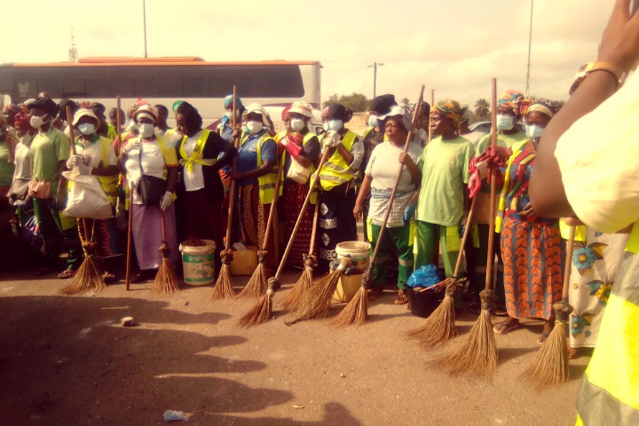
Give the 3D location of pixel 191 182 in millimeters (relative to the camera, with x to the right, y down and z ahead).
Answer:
(-1534, -366, 5809)

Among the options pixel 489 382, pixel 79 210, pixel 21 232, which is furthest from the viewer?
pixel 21 232

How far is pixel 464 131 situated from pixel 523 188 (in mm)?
2843

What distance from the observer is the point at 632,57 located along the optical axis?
93cm

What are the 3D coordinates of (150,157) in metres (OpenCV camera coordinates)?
(-1.94, -0.64, 5.57)

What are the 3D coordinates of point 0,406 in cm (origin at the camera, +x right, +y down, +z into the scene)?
(-218, 133, 332)

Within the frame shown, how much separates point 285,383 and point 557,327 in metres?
2.05

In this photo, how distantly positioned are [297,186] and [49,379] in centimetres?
326

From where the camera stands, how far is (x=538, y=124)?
3975 mm

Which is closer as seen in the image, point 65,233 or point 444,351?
point 444,351

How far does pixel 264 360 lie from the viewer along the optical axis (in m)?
3.89

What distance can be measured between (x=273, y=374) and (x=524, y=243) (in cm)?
232

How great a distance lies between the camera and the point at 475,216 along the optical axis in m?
4.63

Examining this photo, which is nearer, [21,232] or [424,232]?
[424,232]

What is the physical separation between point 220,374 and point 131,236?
2855 mm

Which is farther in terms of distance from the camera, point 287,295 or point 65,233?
point 65,233

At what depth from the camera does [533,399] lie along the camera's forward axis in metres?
3.32

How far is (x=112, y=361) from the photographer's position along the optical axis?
12.9 ft

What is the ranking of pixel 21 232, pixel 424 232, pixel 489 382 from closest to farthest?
pixel 489 382, pixel 424 232, pixel 21 232

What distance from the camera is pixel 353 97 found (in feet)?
119

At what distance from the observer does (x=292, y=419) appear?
3121mm

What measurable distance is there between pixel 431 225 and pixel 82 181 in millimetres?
3942

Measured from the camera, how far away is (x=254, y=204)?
6.03 metres
